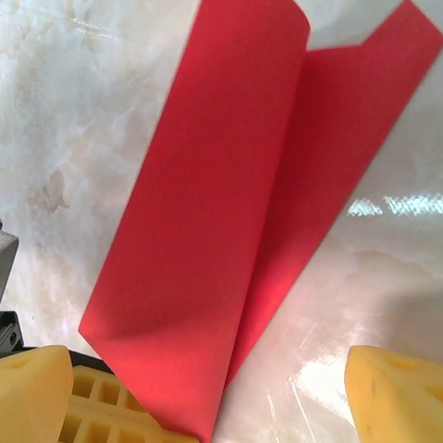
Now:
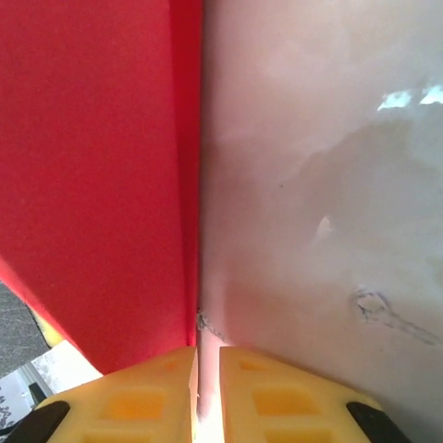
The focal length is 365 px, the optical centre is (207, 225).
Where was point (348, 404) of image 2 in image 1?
on the gripper
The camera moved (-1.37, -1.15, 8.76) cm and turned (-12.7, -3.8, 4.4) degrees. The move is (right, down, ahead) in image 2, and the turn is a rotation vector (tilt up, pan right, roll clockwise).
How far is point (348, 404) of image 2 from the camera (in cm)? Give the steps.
Same point in image 1: it moves with the camera, so can't triangulate
Estimated depth ≈ 6.2 cm
